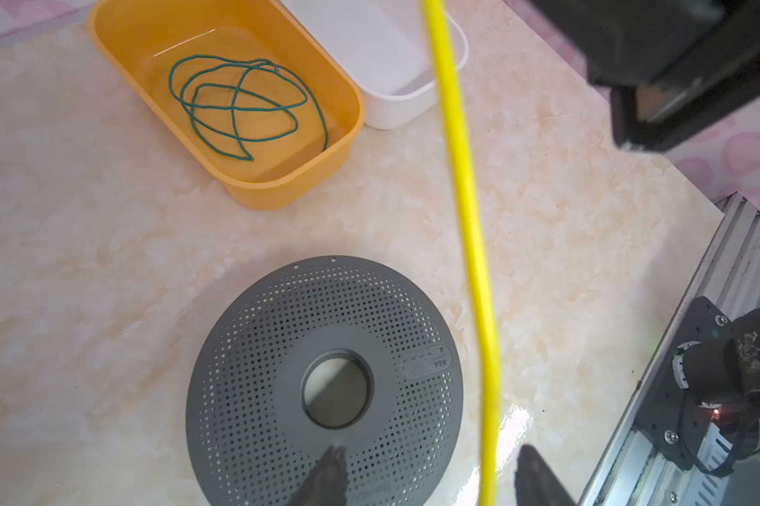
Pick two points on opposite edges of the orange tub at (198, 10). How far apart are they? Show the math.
True span ≈ 16.7 cm
Opposite edges: (170, 129), (291, 16)
Span in pixels = √((291 − 170)² + (129 − 16)²) = 166 px
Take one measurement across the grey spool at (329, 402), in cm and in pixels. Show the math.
True span ≈ 19.7 cm
Opposite edges: (188, 388), (460, 416)
Span in pixels = √((460 − 188)² + (416 − 388)²) = 273 px
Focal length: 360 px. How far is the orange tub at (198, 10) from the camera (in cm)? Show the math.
Distance from the camera = focal length × true span / span in pixels = 360 × 16.7 / 166 = 36.2 cm
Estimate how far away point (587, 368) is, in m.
0.404
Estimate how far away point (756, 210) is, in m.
0.572
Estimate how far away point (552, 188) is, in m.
0.480
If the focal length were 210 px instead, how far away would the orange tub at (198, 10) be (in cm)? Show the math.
Distance from the camera = focal length × true span / span in pixels = 210 × 16.7 / 166 = 21.1 cm
